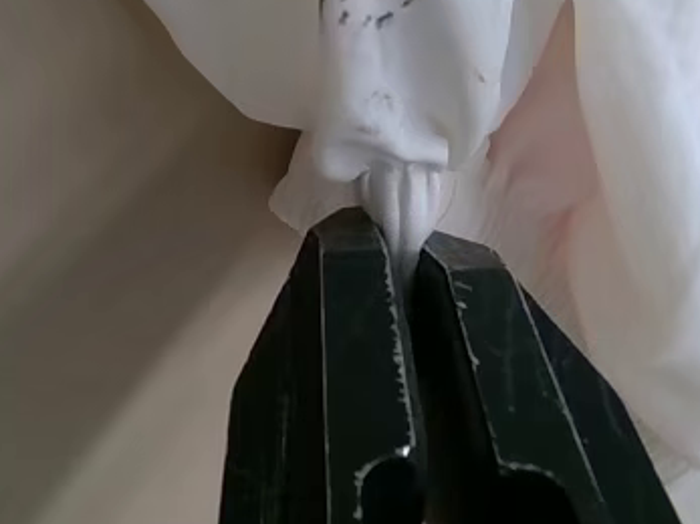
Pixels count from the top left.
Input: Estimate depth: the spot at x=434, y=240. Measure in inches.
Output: 3.4 in
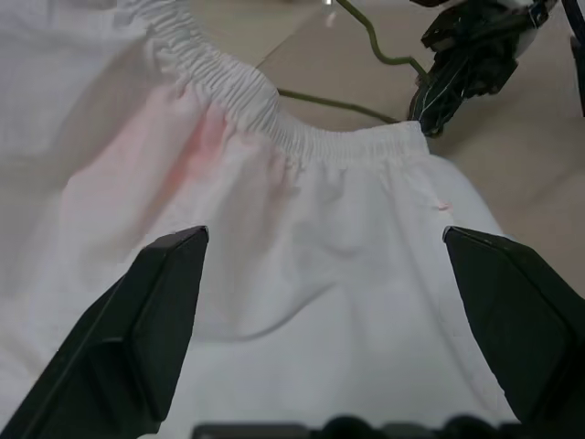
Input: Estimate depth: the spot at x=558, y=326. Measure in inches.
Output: 2.4 in
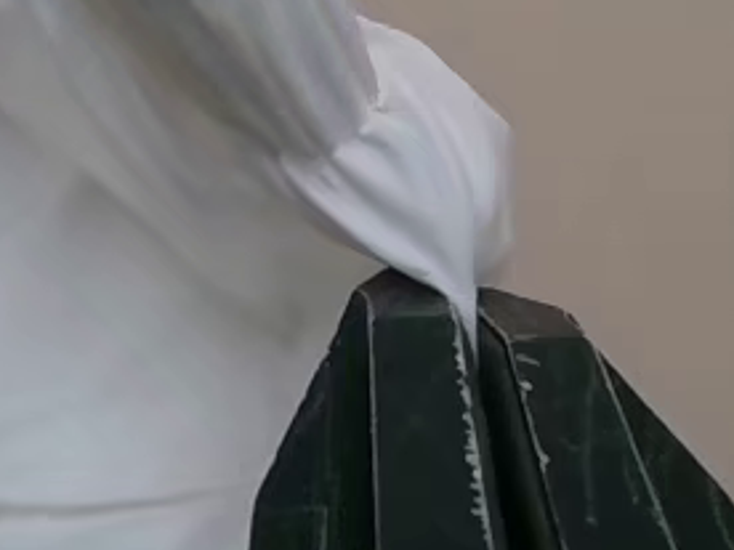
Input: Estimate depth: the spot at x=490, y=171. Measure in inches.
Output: 3.5 in
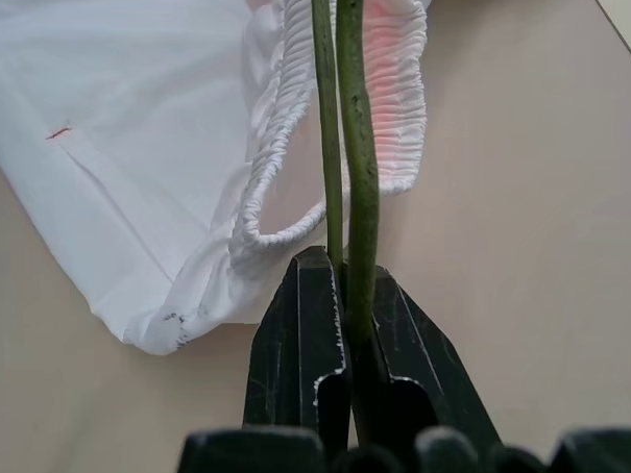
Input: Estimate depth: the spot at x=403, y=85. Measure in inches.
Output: 4.3 in
